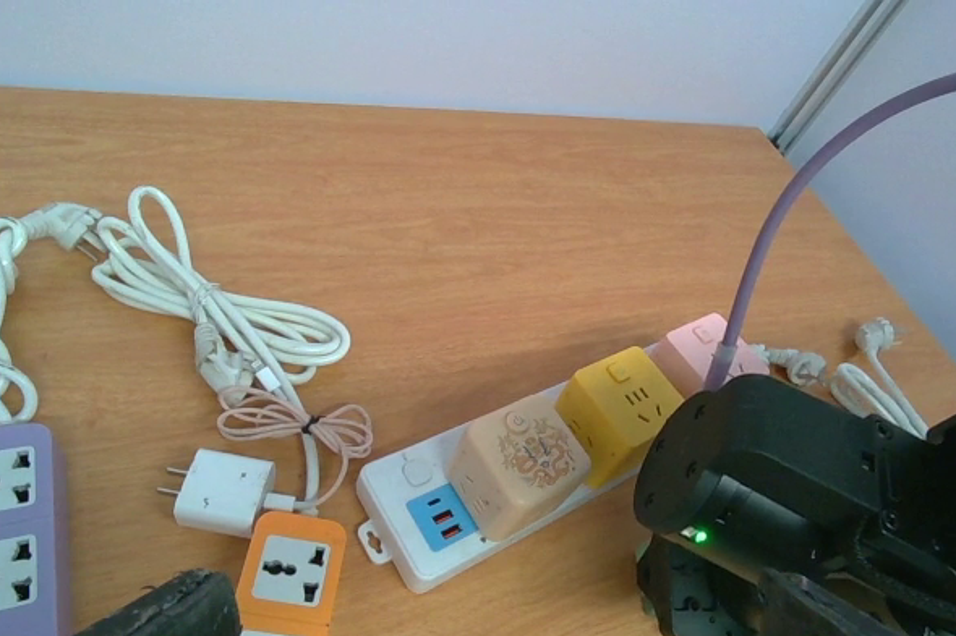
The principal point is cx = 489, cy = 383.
Find x, y, z, in cm, such that the white power strip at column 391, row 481 is at the fingertip point plus (x, y, z) along the camera axes x right, y down, z forward.
(-5.8, 2.4, 27.8)
Relative to the gripper's fingertips, what are the x, y and z of the plug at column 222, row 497? Camera axes x right, y down, z forward; units cm.
(-14.4, 2.8, 24.6)
